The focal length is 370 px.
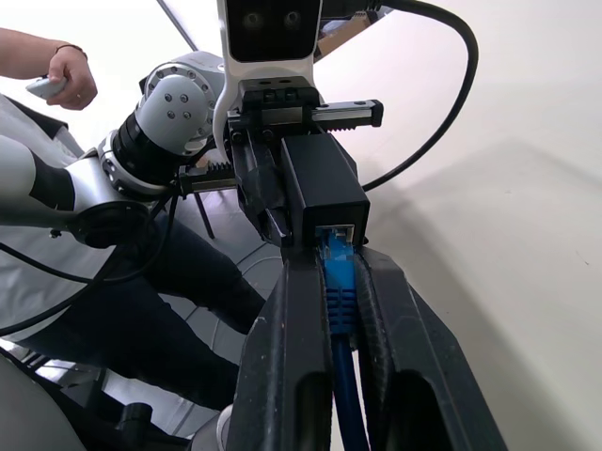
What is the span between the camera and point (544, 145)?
0.849 feet

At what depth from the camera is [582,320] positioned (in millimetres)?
173

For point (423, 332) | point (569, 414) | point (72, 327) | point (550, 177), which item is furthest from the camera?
point (72, 327)

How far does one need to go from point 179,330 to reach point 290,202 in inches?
29.45

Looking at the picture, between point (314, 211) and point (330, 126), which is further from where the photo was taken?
point (330, 126)

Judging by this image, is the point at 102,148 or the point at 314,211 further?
the point at 102,148

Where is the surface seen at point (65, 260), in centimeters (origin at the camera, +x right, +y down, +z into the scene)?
(-38.7, 5.8, 61.2)

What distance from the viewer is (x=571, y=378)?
161mm

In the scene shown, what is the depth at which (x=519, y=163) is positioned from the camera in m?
0.258

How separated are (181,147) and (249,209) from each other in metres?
0.177

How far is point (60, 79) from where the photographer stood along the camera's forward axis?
2.084ft

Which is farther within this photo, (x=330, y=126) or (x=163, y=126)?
(x=163, y=126)

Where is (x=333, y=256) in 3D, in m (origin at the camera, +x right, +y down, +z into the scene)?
(0.009, 0.008, 0.091)

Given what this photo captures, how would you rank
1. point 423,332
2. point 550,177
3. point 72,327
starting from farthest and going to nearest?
point 72,327, point 550,177, point 423,332

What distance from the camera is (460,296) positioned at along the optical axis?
0.214m

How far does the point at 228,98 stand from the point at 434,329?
0.493ft

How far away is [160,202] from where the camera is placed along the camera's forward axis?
0.332m

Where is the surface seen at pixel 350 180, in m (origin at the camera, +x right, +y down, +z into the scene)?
(0.016, -0.013, 0.110)

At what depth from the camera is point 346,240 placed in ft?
0.345

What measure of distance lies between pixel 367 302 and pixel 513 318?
157 millimetres

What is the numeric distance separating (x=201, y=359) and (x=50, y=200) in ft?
2.076

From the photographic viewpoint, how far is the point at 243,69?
168mm

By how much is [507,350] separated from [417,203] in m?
0.129
